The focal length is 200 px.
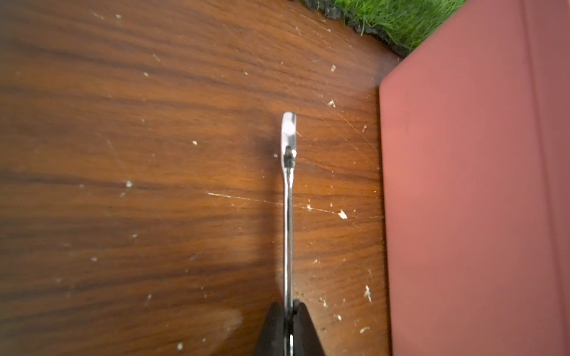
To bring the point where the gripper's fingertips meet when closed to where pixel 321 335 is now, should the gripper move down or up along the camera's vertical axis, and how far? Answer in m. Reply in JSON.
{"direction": "down", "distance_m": 0.024}

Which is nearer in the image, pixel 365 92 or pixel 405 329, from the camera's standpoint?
pixel 405 329

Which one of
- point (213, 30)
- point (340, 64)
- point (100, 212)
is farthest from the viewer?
point (340, 64)

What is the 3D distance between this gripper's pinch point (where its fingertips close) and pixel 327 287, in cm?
3.0

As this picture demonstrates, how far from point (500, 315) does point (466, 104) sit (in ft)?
0.278

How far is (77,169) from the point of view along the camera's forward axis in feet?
0.232

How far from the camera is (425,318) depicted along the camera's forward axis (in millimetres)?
105

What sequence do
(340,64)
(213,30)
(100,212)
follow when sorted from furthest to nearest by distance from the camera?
(340,64)
(213,30)
(100,212)

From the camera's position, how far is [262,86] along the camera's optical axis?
109 millimetres

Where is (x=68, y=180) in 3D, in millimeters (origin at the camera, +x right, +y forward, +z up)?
(-75, 69, 3)

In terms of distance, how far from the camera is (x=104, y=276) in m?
0.071

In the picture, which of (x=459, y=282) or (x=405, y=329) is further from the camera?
(x=405, y=329)

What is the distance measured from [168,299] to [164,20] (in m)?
0.112

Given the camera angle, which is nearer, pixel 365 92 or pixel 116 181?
pixel 116 181

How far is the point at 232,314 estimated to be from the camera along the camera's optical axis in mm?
89

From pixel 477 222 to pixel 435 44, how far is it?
0.091m

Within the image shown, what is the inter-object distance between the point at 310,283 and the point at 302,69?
11.8 cm

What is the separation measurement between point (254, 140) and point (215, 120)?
2.1 centimetres

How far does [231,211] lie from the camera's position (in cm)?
9.4

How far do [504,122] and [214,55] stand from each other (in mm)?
129

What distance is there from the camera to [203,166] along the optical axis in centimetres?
9.0

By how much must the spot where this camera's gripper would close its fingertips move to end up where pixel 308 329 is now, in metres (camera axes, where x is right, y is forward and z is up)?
(0.008, -0.023, 0.002)

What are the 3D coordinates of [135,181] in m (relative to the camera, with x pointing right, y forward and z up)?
(-0.058, 0.078, 0.003)

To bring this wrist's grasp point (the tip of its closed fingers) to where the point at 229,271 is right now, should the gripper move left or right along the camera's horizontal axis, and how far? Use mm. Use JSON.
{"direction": "left", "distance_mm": 25}

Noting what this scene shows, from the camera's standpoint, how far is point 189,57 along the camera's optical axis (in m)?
0.092

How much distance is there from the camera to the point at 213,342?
8.4 centimetres

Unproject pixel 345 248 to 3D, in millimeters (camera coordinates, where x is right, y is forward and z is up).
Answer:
(37, 123, -35)
